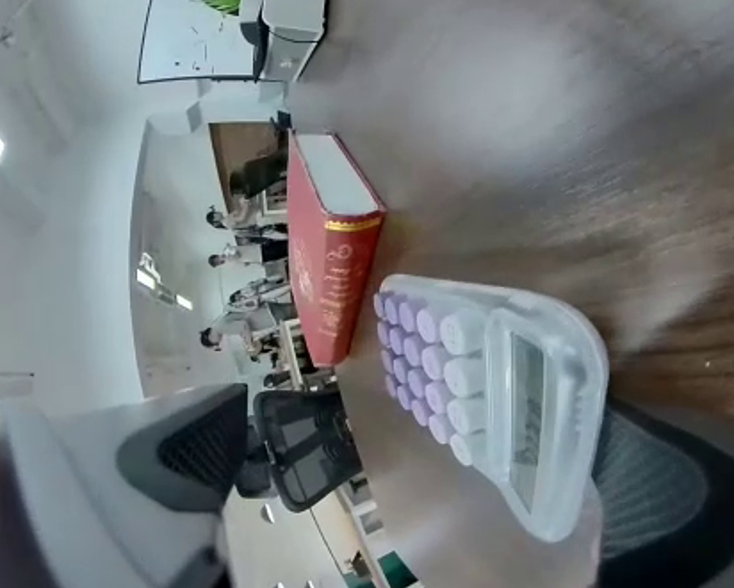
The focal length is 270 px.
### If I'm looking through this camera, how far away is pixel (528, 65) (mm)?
71 mm.

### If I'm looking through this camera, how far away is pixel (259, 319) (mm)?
3039 mm.

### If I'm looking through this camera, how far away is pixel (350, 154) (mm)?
257 mm.

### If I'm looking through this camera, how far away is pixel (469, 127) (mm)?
110 mm.

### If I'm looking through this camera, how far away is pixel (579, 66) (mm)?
54 mm.

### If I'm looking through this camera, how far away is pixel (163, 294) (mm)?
4500 mm.

